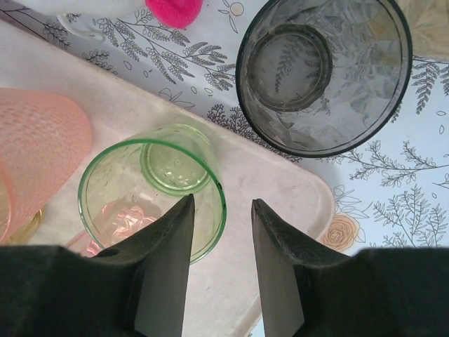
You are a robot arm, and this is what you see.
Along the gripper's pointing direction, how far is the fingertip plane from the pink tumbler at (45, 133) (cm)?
The along-axis distance from the fingertips to the pink tumbler at (45, 133) works out to 2.2 centimeters.
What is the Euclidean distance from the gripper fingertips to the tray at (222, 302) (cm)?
The Euclidean distance from the gripper fingertips to the tray at (222, 302) is 15.4 centimeters.
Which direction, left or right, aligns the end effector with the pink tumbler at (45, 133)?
With the gripper as reference, the pink tumbler at (45, 133) sits to the left.
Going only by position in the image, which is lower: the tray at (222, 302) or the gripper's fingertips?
The tray at (222, 302) is lower in the image.
